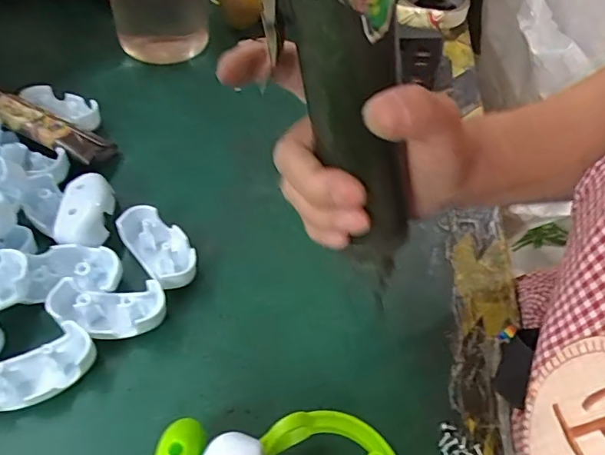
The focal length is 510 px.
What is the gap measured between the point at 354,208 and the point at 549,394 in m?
0.112

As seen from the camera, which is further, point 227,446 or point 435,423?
point 435,423

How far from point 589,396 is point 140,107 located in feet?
1.300

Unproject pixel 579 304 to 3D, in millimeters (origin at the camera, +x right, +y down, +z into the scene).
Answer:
(112, 31, 207)

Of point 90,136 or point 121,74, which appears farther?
point 121,74

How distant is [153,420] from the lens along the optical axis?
0.953ft

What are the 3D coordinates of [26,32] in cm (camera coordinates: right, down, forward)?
(-27.2, -19.2, 50.2)

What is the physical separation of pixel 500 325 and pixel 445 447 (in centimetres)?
9.5

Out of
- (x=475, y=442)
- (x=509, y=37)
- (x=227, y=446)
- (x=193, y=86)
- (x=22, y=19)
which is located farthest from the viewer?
(x=509, y=37)

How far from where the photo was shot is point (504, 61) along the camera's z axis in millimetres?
710

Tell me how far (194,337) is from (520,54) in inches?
24.17

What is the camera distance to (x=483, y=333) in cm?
33.7

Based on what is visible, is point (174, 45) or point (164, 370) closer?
point (164, 370)

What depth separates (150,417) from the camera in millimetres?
291

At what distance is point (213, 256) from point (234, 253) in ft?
0.050

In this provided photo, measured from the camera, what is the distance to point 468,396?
1.013 ft

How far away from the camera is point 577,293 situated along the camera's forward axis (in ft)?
0.682

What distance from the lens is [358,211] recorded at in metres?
0.227

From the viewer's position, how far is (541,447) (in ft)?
0.691

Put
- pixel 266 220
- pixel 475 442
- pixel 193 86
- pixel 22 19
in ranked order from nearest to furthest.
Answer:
pixel 475 442 < pixel 266 220 < pixel 193 86 < pixel 22 19

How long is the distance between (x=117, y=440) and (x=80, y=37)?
0.408 m

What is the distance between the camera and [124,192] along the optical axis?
0.390 m

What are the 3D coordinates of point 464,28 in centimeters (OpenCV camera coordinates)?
(19.1, -23.4, 60.2)
